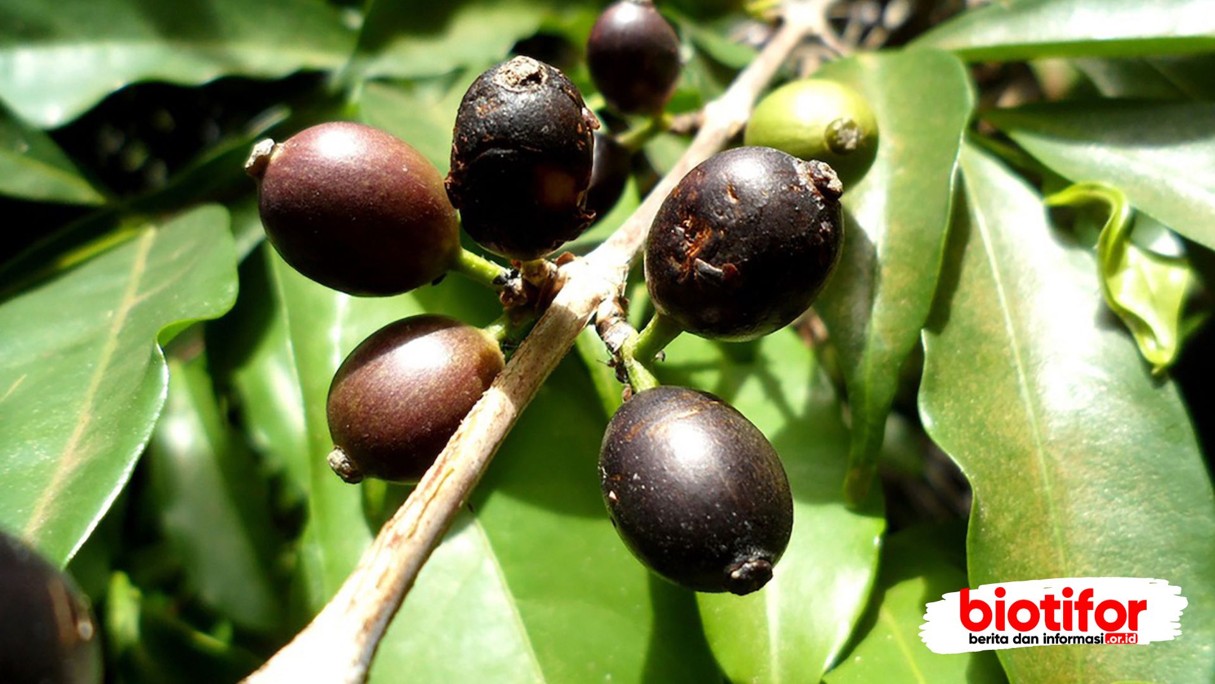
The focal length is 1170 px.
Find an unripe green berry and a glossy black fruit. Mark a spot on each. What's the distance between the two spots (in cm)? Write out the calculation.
Unripe green berry: at (818, 125), depth ≈ 10.3 cm
Glossy black fruit: at (355, 208), depth ≈ 8.3 cm
Offset across the image ≈ 3.8 cm
Depth offset = 10.3 - 8.3 = 2.0 cm
Distance = √(offset across the image² + depth offset²) = √(3.8² + 2.0²) = 4.3 cm
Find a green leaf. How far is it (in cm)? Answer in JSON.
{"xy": [892, 233], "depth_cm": 10.3}
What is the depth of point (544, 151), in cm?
7.8
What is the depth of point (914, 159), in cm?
10.6
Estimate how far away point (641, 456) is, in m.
0.077
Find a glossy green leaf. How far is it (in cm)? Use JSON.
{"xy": [512, 542], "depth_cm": 10.0}
